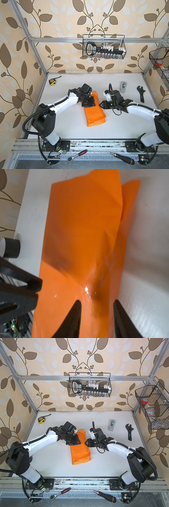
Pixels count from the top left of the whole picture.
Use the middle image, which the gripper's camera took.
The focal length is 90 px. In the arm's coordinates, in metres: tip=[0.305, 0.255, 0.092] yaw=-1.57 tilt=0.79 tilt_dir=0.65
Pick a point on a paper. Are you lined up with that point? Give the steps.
Paper: at (82, 227)
Where the gripper would land if lowered straight down: (121, 289)
Offset right in the picture: about -0.027 m
Offset up in the picture: about 0.085 m
Picture right, in the arm's axes = (cos(yaw), sin(yaw)) = (cos(-1.57), sin(-1.57)) = (0.001, -1.000)
Picture up, in the arm's axes = (-sin(yaw), cos(yaw)) = (1.000, 0.001)
Move = offset right * picture right + offset up * picture up = -0.027 * (0.001, -1.000) + 0.085 * (1.000, 0.001) = (0.085, 0.027) m
Target = tip + move = (0.305, 0.255) + (0.085, 0.027) = (0.390, 0.282) m
Distance to move = sqrt(0.085^2 + 0.027^2) = 0.089 m
Lined up (within 0.02 m)? 0.089 >= 0.02, so no
